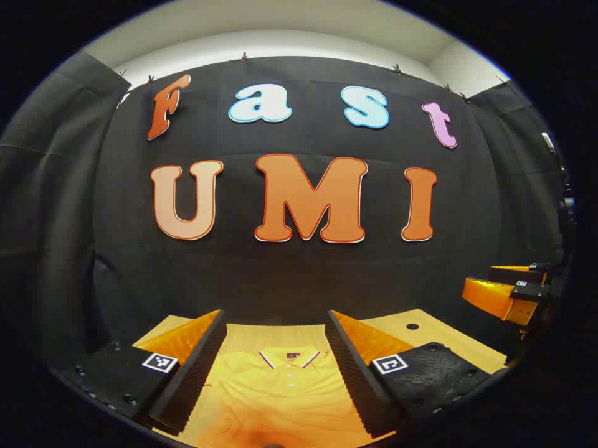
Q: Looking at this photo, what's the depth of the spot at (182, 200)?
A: 62.6cm.
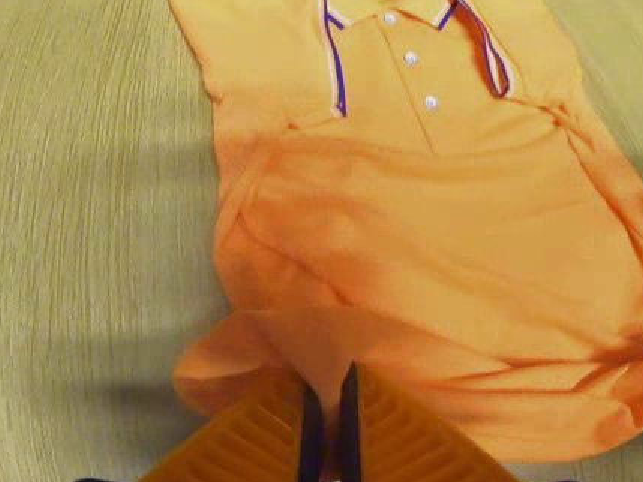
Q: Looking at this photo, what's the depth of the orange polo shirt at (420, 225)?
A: 26.8cm.
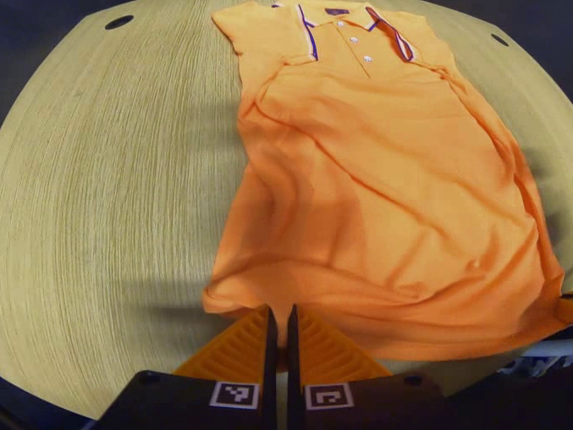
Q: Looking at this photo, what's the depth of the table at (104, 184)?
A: 19.4cm.
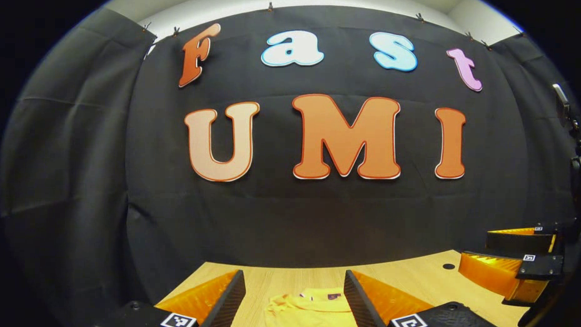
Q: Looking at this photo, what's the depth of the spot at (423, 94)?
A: 60.9cm.
